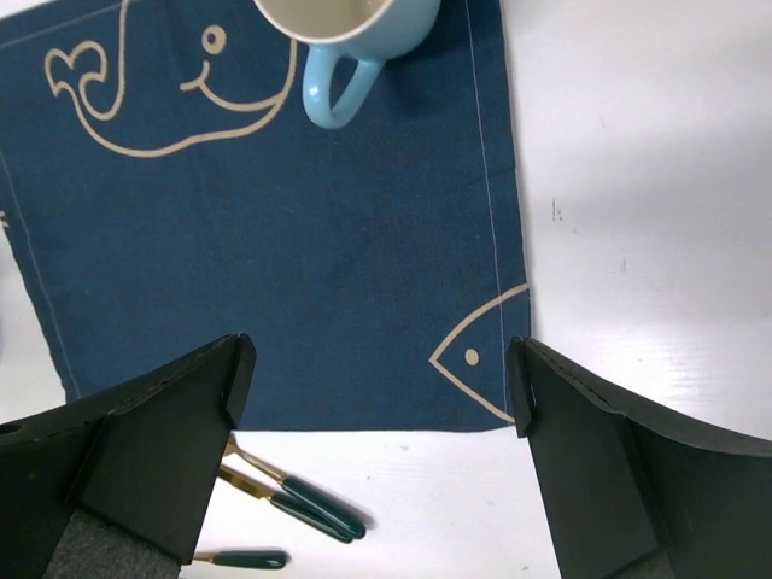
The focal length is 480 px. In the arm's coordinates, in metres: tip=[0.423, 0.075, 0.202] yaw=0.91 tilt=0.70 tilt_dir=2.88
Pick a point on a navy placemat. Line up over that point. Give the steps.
Navy placemat: at (183, 211)
Spot straight below the gripper: (473, 255)
Error right in the image ≈ -0.230 m
Error up in the image ≈ 0.022 m
Image right, in the arm's axes = (cos(yaw), sin(yaw)) = (cos(0.91), sin(0.91)) = (0.614, 0.790)
Image up, in the arm's axes = (-sin(yaw), cos(yaw)) = (-0.790, 0.614)
Move = error right * image right + error up * image up = -0.230 * (0.614, 0.790) + 0.022 * (-0.790, 0.614) = (-0.159, -0.168) m
Target = tip + move = (0.423, 0.075) + (-0.159, -0.168) = (0.264, -0.093) m
Distance to move = sqrt((-0.159)^2 + (-0.168)^2) = 0.231 m
Lined up before moving (within 0.02 m)? 0.231 >= 0.02, so no
